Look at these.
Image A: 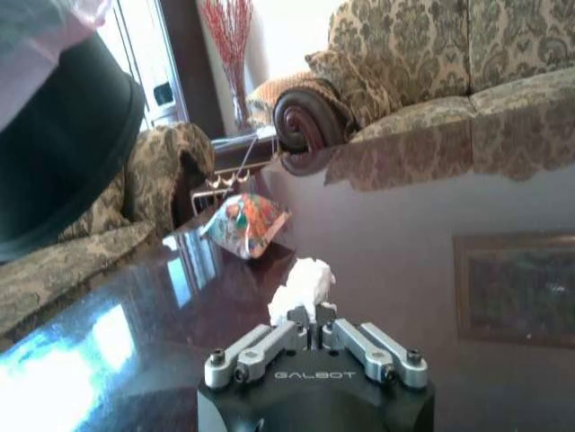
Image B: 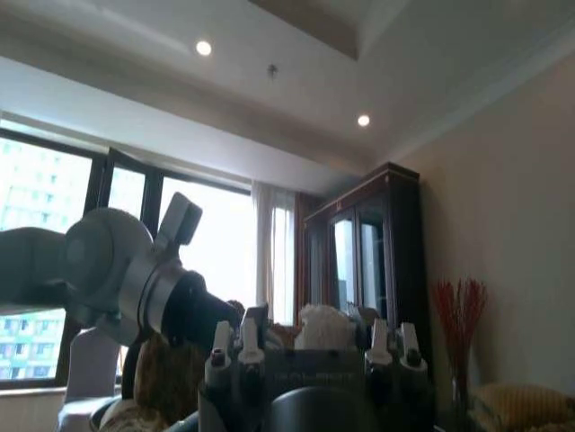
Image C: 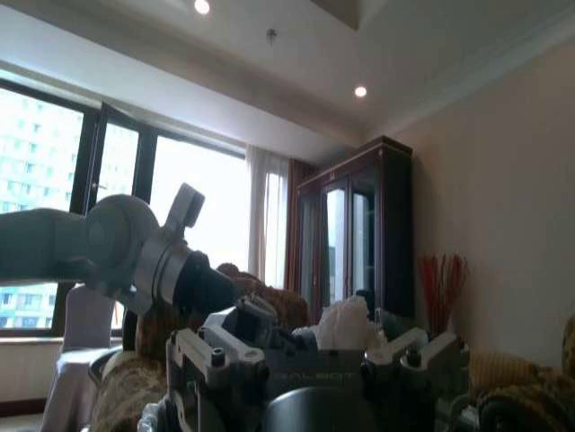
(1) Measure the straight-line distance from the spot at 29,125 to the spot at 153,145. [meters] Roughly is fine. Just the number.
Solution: 1.2
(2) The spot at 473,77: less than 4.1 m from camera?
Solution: yes
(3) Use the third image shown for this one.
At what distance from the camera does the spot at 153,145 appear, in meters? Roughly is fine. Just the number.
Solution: 3.6
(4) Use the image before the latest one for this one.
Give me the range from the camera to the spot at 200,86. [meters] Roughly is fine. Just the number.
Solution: 2.7
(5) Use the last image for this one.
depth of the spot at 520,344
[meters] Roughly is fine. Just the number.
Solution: 2.0
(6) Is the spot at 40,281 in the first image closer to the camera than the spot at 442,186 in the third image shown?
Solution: yes
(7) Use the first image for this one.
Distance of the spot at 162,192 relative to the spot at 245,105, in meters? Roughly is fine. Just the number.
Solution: 1.4
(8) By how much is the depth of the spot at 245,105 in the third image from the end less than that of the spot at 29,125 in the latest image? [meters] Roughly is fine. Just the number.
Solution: 0.8
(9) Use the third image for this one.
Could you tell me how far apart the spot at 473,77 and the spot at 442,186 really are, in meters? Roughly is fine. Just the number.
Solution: 0.7
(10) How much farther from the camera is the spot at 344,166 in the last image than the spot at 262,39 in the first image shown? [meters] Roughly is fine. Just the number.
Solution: 0.9
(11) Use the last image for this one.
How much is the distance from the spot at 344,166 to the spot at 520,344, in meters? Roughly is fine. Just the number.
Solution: 1.9
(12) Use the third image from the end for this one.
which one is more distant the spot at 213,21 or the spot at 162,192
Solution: spot at 213,21
